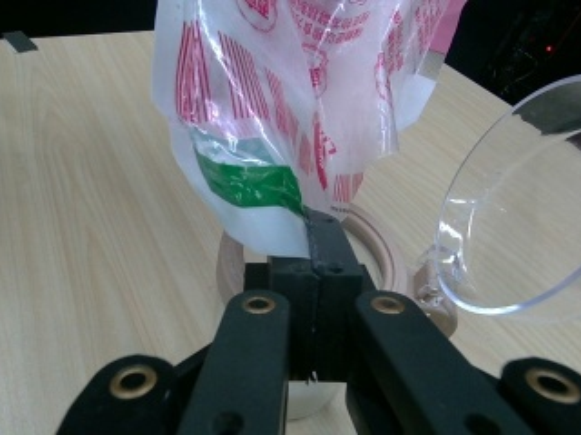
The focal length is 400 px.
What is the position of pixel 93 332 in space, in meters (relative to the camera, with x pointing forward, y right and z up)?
(0.215, -0.111, -0.065)

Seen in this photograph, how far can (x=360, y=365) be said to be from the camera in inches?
2.97

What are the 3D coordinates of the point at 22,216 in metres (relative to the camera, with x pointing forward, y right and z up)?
(0.259, -0.184, 0.001)

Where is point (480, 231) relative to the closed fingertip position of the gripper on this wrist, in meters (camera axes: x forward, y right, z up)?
(0.049, 0.073, 0.001)

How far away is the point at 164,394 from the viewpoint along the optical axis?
0.054 meters

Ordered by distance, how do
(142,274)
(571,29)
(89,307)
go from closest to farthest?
(89,307)
(142,274)
(571,29)

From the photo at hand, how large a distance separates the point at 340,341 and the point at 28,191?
0.281 metres

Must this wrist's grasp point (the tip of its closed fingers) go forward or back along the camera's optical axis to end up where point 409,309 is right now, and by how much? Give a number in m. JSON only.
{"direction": "back", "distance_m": 0.038}

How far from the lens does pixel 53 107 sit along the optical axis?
34.6cm

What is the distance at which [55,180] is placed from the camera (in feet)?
0.941

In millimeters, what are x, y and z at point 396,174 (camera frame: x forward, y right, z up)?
(375, 98, 40)

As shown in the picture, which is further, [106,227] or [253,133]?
[106,227]

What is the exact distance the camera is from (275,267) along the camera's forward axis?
0.283ft

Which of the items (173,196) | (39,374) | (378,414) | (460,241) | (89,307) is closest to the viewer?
(378,414)

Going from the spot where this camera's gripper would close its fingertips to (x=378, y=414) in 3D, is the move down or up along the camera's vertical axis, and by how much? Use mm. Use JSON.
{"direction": "down", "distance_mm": 27}

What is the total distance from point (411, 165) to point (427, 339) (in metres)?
0.345

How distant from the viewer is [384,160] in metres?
0.388

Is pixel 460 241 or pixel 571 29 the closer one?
pixel 460 241

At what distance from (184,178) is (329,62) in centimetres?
22.9

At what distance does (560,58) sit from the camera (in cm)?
171.5

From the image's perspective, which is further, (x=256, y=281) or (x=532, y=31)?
(x=532, y=31)

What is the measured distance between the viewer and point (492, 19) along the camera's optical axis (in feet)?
4.498

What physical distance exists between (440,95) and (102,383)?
0.537 meters

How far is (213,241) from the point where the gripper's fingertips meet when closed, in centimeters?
17.4

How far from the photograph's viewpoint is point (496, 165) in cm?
15.8

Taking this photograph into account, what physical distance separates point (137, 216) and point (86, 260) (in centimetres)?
4.8

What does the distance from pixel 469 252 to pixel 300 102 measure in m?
0.098
